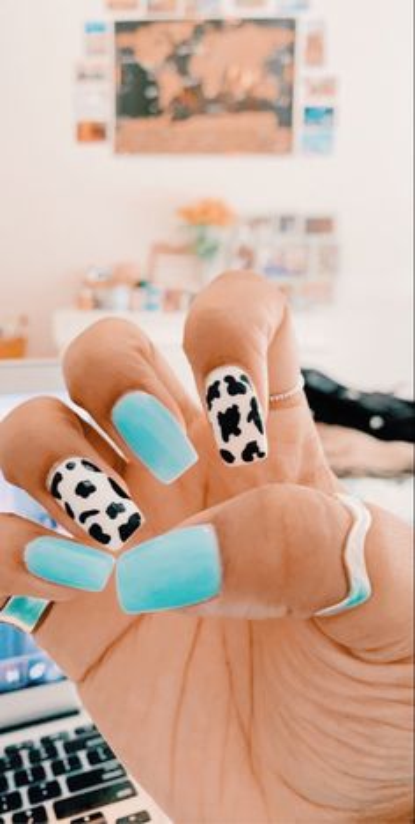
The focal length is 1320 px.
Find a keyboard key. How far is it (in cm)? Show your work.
Position in the image: (95, 777)
Opposite edges: (67, 786), (123, 768)
Apparent size = √((123 − 67)² + (786 − 768)²) = 59 px
Physical size ≈ 1.6 cm
Depth = focal length × physical size / apparent size = 1320 × 1.6 / 59 = 35.8 cm
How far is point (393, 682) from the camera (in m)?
0.214
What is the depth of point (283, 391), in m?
0.244
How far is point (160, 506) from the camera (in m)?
0.251
